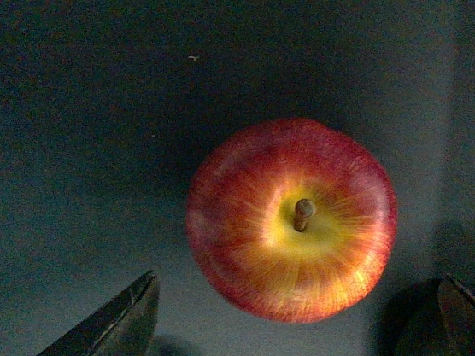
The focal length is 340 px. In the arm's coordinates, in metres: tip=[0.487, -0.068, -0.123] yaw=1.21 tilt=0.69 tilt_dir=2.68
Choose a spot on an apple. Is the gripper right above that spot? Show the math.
Apple: pixel (292, 219)
Where the gripper would land: (294, 283)
Error right in the picture ≈ 0.000 m
Error up in the picture ≈ 0.020 m
Picture right, in the arm's axes = (cos(yaw), sin(yaw)) = (cos(1.21), sin(1.21)) = (0.353, 0.936)
Picture up, in the arm's axes = (-sin(yaw), cos(yaw)) = (-0.936, 0.353)
Move = error right · picture right + error up · picture up = 0.000 · (0.353, 0.936) + 0.020 · (-0.936, 0.353) = (-0.019, 0.007) m
New position = tip + move = (0.487, -0.068) + (-0.019, 0.007) = (0.468, -0.061) m
Distance to move = √((-0.019)² + 0.007²) = 0.02025 m
Lined up (within 0.02 m)? 0.02025 ≥ 0.02, so no
